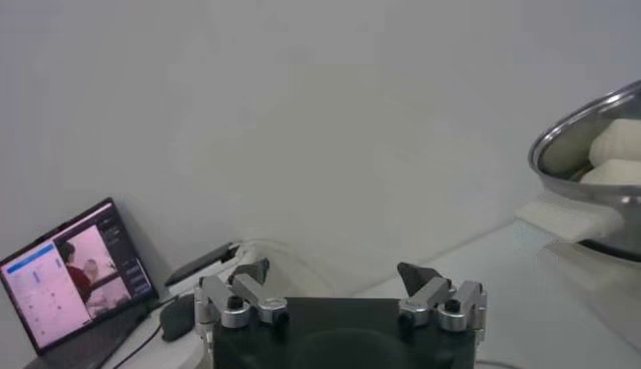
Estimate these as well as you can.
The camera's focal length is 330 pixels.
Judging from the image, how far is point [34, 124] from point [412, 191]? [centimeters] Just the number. 81.7
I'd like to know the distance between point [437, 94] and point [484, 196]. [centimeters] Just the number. 22.7
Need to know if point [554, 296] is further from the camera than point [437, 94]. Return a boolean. false
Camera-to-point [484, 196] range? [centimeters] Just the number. 66.7
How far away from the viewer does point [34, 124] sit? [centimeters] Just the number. 70.3
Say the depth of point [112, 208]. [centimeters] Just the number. 71.6
